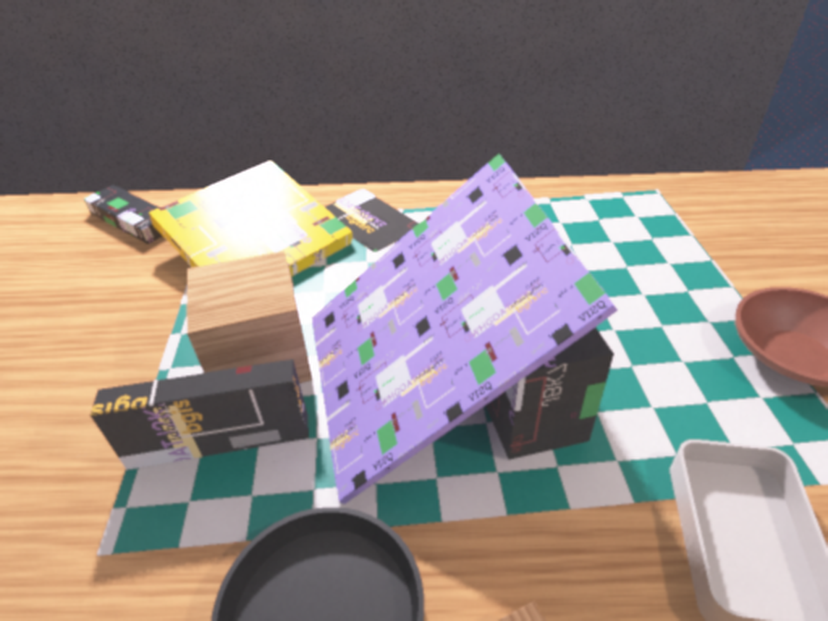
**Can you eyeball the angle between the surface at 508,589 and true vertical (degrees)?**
roughly 90 degrees

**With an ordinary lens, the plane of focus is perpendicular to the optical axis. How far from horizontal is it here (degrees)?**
roughly 48 degrees

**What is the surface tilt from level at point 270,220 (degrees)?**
roughly 12 degrees

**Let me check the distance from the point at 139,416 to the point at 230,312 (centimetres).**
roughly 7 cm

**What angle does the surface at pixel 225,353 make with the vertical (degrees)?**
roughly 0 degrees

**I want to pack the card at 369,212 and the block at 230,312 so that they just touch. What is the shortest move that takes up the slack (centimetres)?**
roughly 9 cm

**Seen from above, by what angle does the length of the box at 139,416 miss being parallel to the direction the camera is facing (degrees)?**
roughly 82 degrees

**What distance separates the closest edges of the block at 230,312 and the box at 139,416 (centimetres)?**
roughly 2 cm

